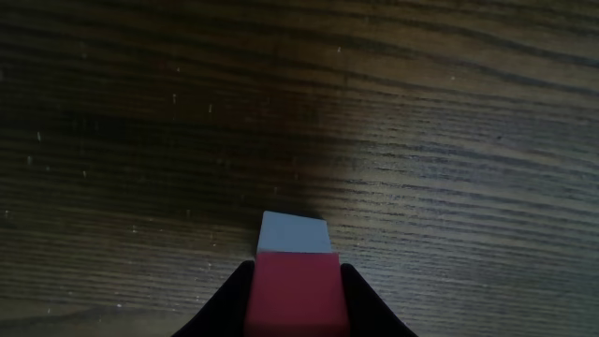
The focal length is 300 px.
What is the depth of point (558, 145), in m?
0.12
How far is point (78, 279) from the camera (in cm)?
13.3
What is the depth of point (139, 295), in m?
0.14
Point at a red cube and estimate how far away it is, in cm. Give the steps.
Position in the image: (296, 304)
Edge pixels: (251, 294), (343, 294)
Apparent span = 343 - 251 = 92 px
Actual span ≈ 2.3 cm
Depth = focal length · actual span / apparent span = 300 · 2.3 / 92 = 7.5 cm
